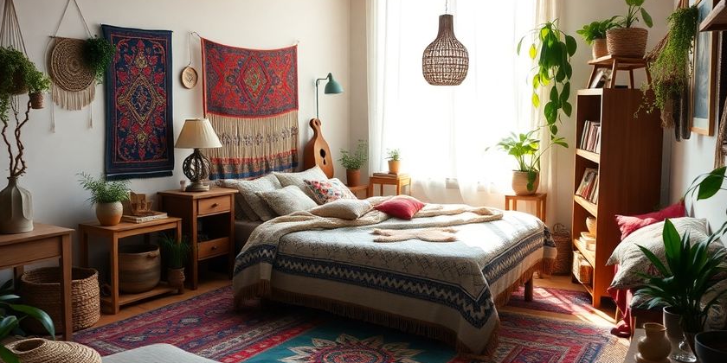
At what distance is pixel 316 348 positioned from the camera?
3.73 meters

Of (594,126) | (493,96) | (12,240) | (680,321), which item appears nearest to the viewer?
(680,321)

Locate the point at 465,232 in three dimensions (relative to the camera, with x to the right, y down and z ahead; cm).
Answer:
(67, 33, 432)

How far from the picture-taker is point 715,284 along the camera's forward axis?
3011 millimetres

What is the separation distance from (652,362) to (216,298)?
3218 mm

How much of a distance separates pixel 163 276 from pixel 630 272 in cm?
331

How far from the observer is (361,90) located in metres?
6.90

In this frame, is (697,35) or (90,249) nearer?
(697,35)

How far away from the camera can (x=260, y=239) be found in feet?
14.1

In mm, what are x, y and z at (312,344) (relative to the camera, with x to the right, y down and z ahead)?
(-294, 947, 3796)

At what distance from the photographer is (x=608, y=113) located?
447 cm

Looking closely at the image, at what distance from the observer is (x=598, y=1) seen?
5.52m

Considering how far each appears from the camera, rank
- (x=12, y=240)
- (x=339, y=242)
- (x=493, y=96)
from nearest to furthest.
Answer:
(x=12, y=240)
(x=339, y=242)
(x=493, y=96)

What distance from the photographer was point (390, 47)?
6620 mm

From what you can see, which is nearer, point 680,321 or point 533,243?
point 680,321

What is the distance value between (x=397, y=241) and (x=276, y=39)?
9.09ft

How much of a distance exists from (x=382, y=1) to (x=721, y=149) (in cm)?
423

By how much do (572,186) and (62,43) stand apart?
14.0 feet

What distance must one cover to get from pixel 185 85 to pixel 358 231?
6.27 ft

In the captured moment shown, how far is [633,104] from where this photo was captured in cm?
448

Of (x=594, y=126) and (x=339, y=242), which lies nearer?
(x=339, y=242)

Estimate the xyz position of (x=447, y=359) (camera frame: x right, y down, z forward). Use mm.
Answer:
(452, 961, 3540)

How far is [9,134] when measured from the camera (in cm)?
409
